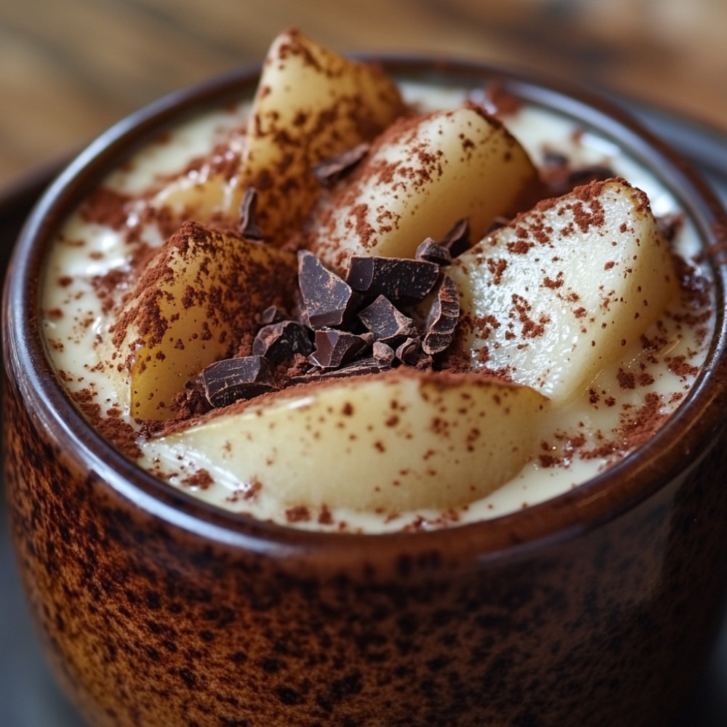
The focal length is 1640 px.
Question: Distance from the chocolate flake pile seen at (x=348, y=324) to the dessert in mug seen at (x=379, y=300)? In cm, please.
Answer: About 0.5 centimetres.

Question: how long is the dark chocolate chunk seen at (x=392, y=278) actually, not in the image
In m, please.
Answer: Approximately 0.010 metres.

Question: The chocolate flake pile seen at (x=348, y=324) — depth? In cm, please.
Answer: 19.3 centimetres, roughly.

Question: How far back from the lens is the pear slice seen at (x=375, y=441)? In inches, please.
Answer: About 6.9 inches from the camera.

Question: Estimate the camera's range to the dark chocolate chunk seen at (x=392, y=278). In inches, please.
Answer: 7.6 inches or so.

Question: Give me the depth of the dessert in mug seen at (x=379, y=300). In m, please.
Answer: The depth is 0.192 metres.

